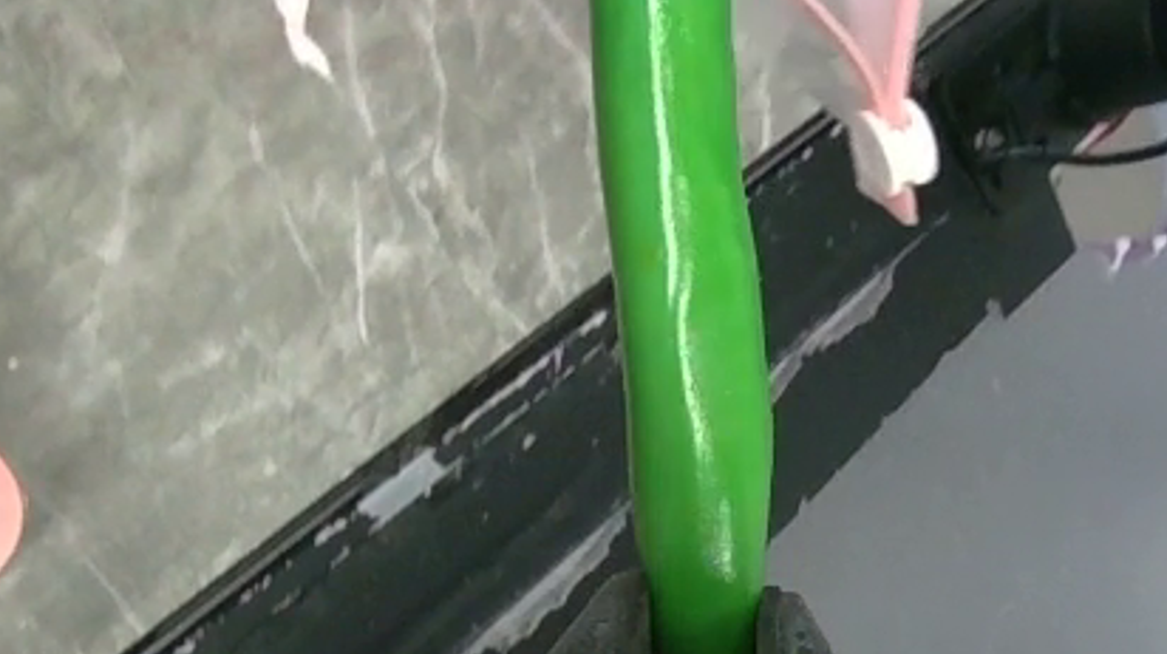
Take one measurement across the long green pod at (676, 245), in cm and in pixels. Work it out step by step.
True span ≈ 1.6 cm
Opposite edges: (612, 251), (753, 240)
Span in pixels = √((753 - 612)² + (251 - 240)²) = 141 px
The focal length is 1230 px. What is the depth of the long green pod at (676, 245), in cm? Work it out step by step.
Depth = focal length · true span / span in pixels = 1230 · 1.6 / 141 = 14.0 cm
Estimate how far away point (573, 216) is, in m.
0.435
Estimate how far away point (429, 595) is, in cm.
40.4
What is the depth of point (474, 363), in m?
0.413
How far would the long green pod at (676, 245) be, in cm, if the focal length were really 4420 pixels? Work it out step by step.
Depth = focal length · true span / span in pixels = 4420 · 1.6 / 141 = 50.2 cm
